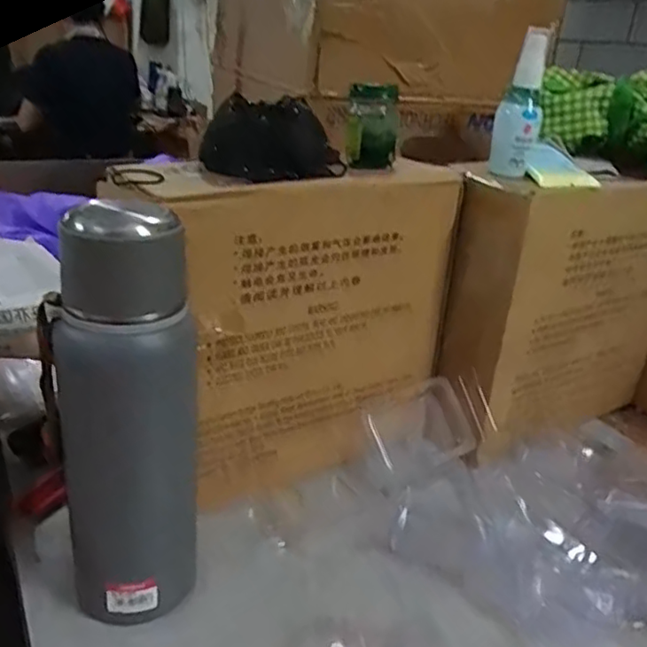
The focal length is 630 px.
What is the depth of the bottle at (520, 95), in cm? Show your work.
Edges: (533, 27), (508, 177)
Actual size ≈ 13.0 cm
Size in the image = √((533 - 508)² + (177 - 27)²) = 152 px
Distance from the camera = focal length · actual size / size in the image = 630 · 13.0 / 152 = 53.9 cm
